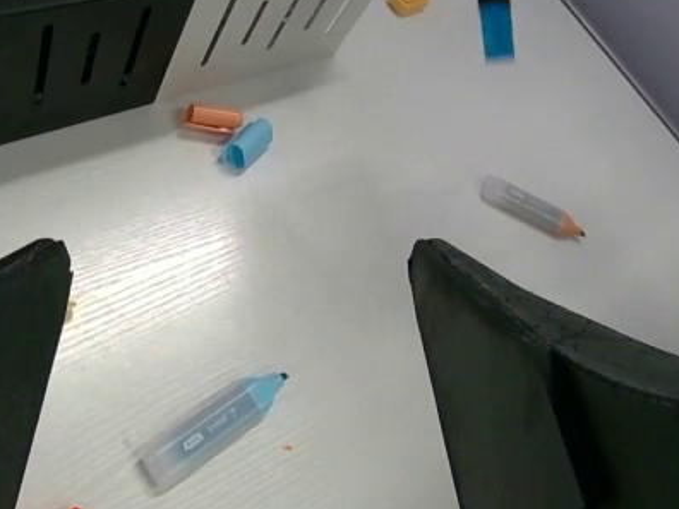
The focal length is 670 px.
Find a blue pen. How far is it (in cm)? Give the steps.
Position in the image: (234, 408)
Opposite edges: (146, 476), (285, 373)
Size in pixels = √((285 − 146)² + (476 − 373)²) = 173 px
Real size ≈ 10.2 cm
Distance from the camera = focal length × real size ÷ size in pixels = 670 × 10.2 ÷ 173 = 39.5 cm
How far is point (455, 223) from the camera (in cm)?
54.6
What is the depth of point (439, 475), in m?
0.431
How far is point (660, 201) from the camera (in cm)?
66.0
